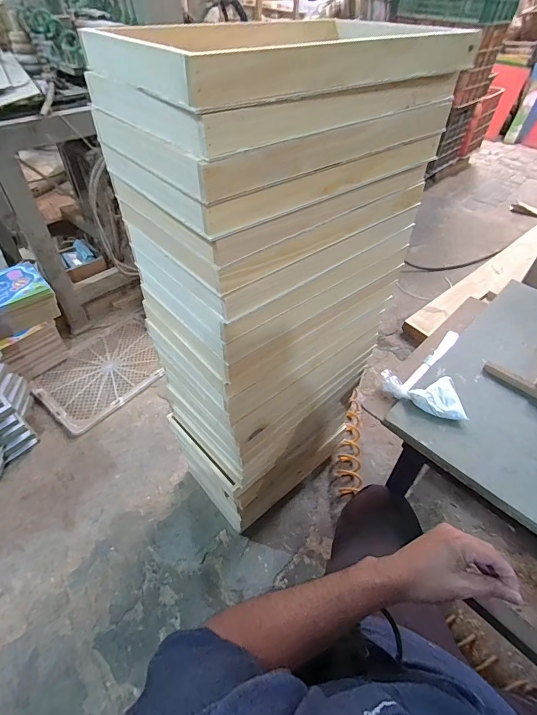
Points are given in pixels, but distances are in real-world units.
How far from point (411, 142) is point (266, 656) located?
612 mm

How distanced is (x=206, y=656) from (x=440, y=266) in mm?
1908

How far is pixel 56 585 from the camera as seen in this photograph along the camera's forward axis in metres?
0.867

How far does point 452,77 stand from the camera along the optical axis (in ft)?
1.467

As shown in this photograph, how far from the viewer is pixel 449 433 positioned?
0.637 meters

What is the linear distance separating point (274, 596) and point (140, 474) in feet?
2.523

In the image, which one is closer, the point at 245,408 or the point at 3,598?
the point at 245,408

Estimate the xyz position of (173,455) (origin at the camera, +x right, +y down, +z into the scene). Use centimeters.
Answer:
(-29.3, 30.3, 111.8)

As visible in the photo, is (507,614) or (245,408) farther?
(507,614)

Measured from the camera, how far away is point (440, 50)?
402 millimetres

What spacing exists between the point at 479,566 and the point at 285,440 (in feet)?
1.345

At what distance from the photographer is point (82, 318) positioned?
141.6 centimetres

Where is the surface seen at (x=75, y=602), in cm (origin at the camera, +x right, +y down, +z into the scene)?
(-44.8, 56.8, 84.1)

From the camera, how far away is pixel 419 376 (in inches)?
28.26

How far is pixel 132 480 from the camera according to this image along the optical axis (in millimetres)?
1042

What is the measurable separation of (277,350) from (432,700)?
1.358ft

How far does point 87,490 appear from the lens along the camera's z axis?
102.4 centimetres

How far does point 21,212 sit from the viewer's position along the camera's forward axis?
1.089 m

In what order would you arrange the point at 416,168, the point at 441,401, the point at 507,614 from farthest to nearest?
the point at 507,614 → the point at 441,401 → the point at 416,168

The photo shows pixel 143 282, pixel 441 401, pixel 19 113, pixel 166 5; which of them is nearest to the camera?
pixel 143 282

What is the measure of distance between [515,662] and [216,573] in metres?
0.678

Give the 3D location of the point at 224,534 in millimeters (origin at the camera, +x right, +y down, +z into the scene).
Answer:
(-114, 462, 950)
